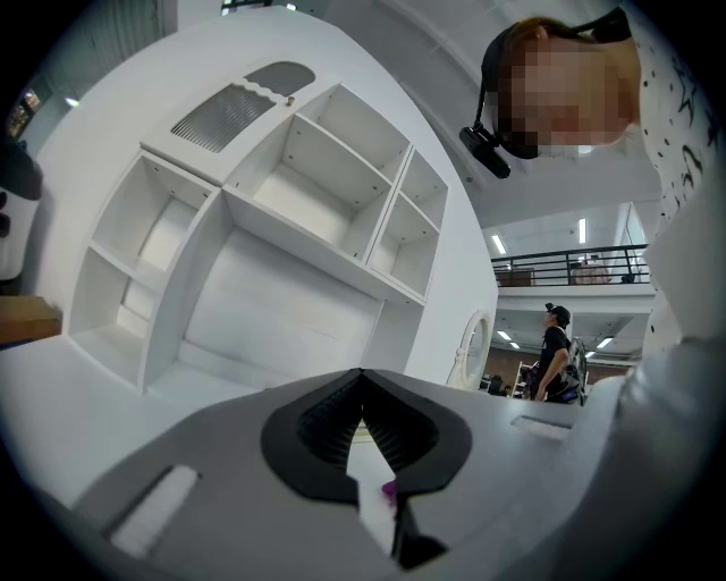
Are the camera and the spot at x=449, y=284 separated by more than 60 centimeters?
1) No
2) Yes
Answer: 2) Yes
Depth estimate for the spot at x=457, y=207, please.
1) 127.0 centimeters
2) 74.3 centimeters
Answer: 1) 127.0 centimeters
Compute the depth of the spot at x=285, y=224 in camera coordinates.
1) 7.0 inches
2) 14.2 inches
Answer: 2) 14.2 inches
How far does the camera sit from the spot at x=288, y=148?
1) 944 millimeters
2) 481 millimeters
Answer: 2) 481 millimeters
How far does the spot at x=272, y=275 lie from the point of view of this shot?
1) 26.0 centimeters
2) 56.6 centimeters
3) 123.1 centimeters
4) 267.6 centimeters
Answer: 2) 56.6 centimeters
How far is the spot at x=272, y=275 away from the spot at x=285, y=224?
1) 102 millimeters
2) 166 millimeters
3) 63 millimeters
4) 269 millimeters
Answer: 4) 269 millimeters
